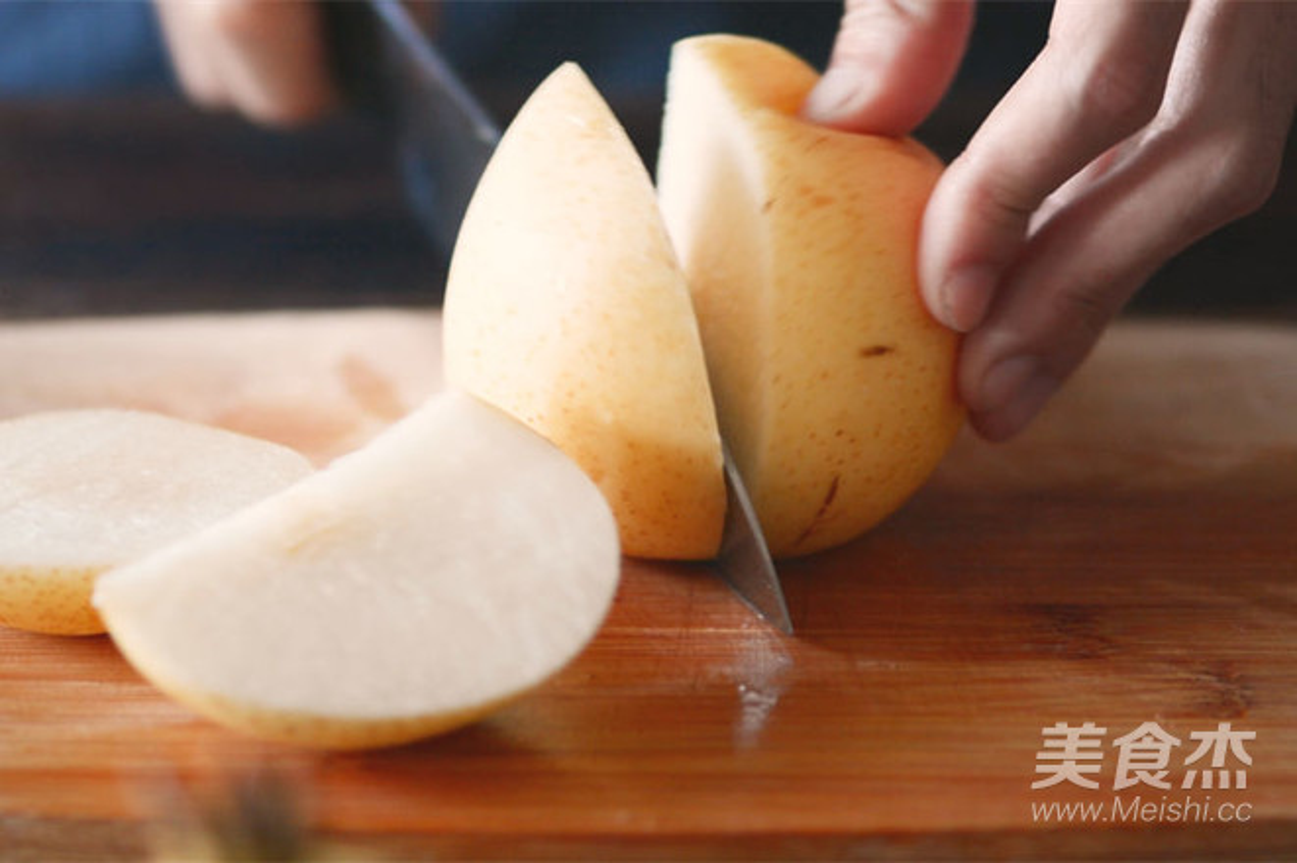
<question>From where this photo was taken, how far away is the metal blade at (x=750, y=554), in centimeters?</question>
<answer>31.6</answer>
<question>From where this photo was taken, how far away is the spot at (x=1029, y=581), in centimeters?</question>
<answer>33.5</answer>
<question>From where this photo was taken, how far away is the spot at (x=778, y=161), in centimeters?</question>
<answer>31.5</answer>
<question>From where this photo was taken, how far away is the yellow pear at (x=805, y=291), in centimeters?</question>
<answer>31.3</answer>
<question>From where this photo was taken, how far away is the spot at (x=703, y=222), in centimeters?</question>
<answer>33.3</answer>
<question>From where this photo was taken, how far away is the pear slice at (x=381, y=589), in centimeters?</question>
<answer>27.5</answer>
